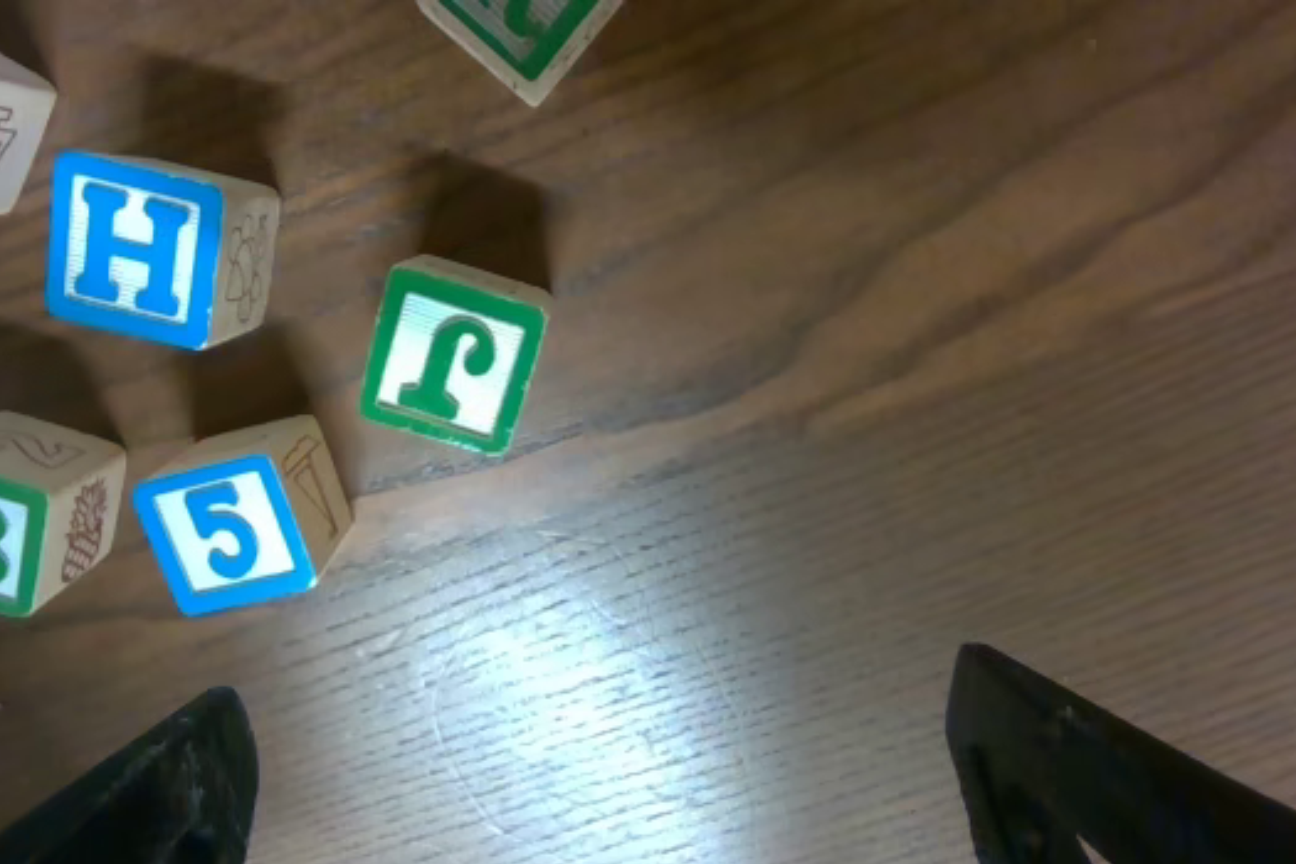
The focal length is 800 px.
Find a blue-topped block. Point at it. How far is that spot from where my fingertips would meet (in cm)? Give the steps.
Where the fingertips would meet: pixel (573, 735), depth ≈ 9.5 cm
Blue-topped block: pixel (164, 225), depth ≈ 14.2 cm
Forward = object depth − fingertip depth = 14.2 − 9.5 = 4.7 cm
Right of the fingertips ≈ -7.3 cm
Down from the fingertips ≈ -7.3 cm
Total distance = √(forward² + right² + down²) = √(4.7² + (-7.3)² + (-7.3)²) = 11.3 cm
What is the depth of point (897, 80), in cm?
16.5
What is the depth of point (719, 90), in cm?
16.5
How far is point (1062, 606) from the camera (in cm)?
20.0
